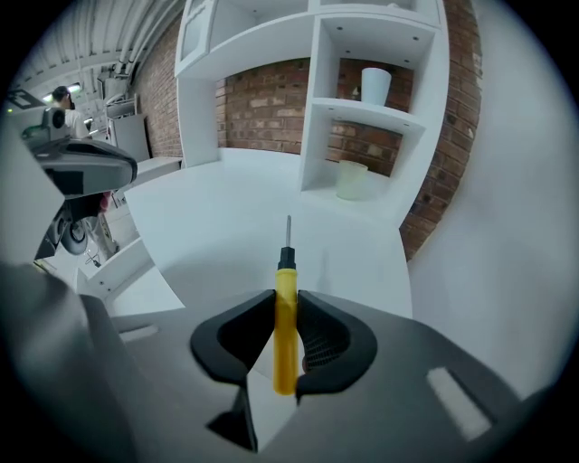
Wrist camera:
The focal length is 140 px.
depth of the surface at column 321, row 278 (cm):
18.5
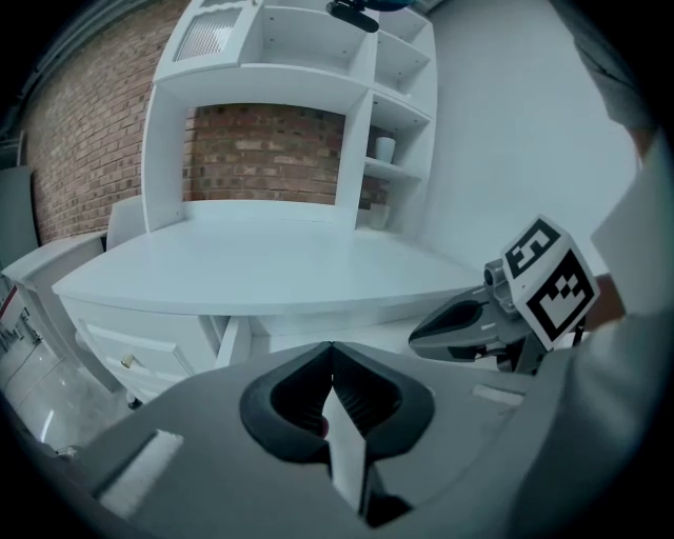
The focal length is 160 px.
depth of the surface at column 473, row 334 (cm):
11.2
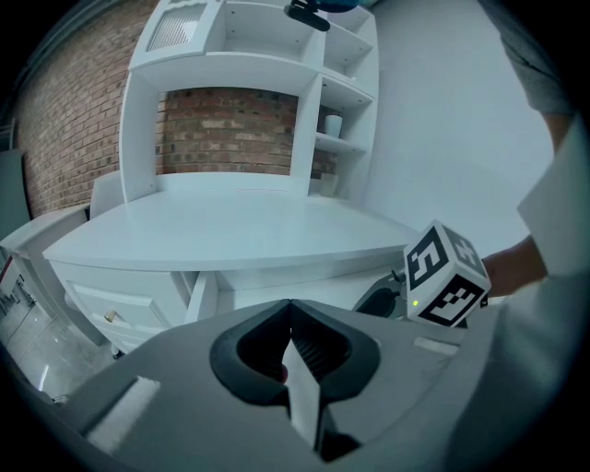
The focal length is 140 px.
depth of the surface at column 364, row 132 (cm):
51.9
